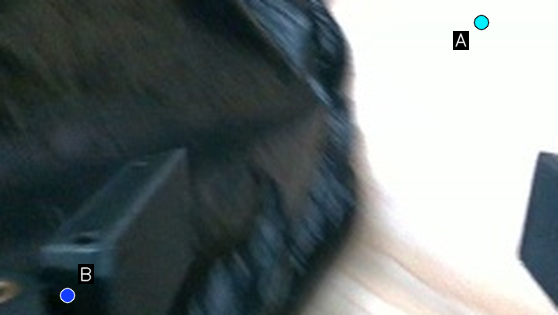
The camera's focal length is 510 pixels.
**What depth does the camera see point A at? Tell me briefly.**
About 201 mm from the camera.

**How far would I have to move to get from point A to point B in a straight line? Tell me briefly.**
187 mm or so.

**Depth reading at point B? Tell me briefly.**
Maybe 67 mm.

